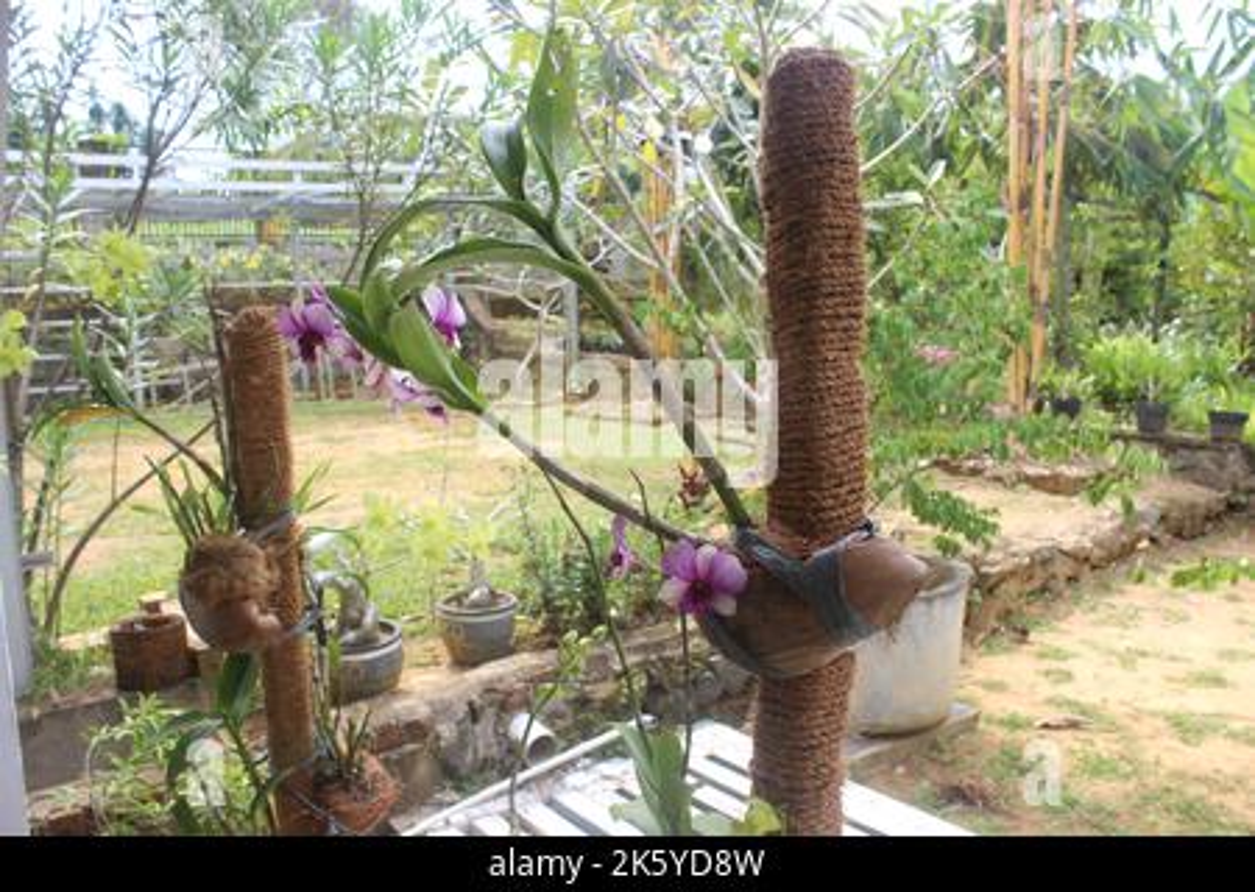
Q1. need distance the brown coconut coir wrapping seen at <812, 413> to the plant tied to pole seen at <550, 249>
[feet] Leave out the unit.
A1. 1.1

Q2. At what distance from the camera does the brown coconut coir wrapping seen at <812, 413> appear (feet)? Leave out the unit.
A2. 4.8

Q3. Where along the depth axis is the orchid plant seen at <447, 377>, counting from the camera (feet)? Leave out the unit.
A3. 4.8

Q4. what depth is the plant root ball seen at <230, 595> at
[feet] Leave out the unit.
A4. 5.5

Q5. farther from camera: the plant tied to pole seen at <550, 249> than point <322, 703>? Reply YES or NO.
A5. NO

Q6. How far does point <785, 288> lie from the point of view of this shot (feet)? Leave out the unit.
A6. 4.8

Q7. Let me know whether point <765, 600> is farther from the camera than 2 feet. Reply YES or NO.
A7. YES

